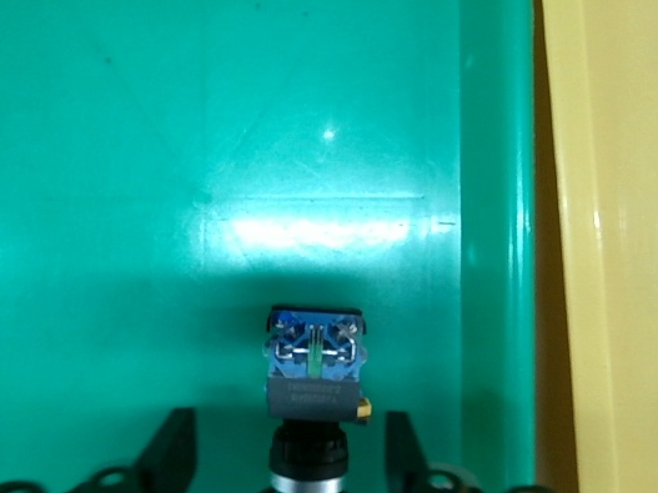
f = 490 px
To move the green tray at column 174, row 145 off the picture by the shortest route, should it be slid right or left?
Left

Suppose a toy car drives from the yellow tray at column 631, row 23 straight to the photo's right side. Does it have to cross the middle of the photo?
No

